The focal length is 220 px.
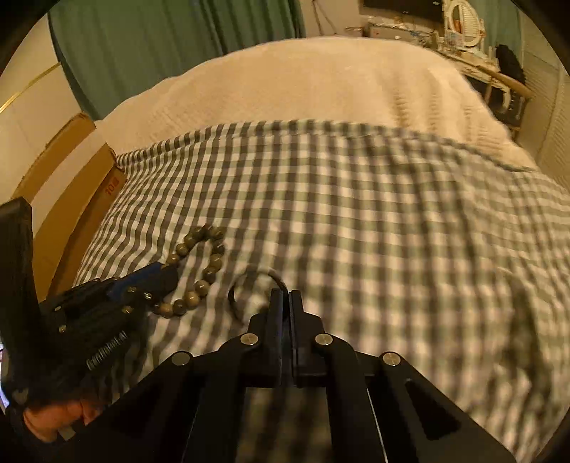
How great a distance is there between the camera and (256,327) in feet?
0.305

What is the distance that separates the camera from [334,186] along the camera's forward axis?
0.177 m

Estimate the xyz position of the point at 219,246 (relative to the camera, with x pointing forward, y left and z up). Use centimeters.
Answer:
(16.6, 5.1, -0.6)

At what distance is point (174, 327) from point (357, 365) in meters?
0.134

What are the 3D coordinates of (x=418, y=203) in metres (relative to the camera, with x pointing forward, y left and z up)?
(0.151, -0.107, 0.028)

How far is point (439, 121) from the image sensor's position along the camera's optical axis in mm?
191

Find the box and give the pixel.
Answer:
[71,185]

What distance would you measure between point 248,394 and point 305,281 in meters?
0.081

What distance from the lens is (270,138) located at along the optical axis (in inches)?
8.28

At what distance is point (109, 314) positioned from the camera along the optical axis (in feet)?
0.297

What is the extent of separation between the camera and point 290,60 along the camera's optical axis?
0.274 metres

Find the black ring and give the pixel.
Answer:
[237, 292]

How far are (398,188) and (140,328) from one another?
0.240 m

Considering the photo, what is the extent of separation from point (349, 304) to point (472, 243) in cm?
10.6

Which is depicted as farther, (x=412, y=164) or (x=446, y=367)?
(x=412, y=164)

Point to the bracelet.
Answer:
[213,263]

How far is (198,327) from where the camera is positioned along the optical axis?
138mm

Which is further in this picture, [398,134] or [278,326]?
[398,134]

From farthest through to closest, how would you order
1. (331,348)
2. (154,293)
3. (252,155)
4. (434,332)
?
(252,155) > (154,293) > (434,332) > (331,348)

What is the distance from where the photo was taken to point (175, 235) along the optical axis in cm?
19.0
